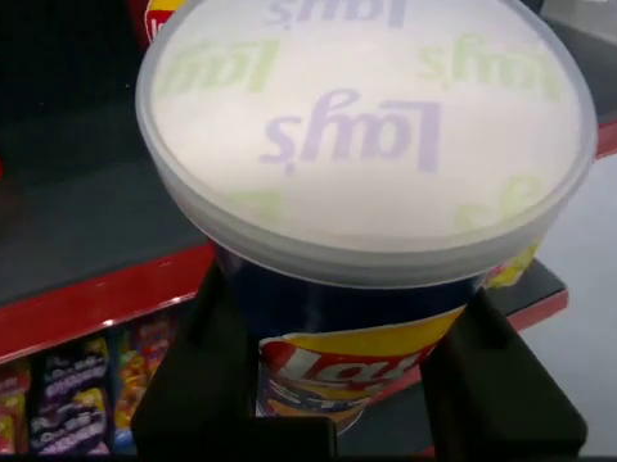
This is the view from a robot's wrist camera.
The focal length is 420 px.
1. Let me know the depth of pixel [61, 167]. Report lengths in mm. Digits only.
423
2. How far away from the viewer does pixel [98, 236] sit? Report lengths in mm. Digits only.
342
3. Does the camera see pixel [572, 367] at a greater distance than pixel [503, 395]?
yes
4. What's the depth to pixel [76, 154]? Report lengths in mm. Digits only.
441
5. Who is nearer to the camera, pixel [584, 370] or pixel [495, 358]?
pixel [495, 358]
6. If I drew a straight line from pixel [584, 370] to pixel [98, 236], how long would it be? Report lengths in mm. Digits only.
1385
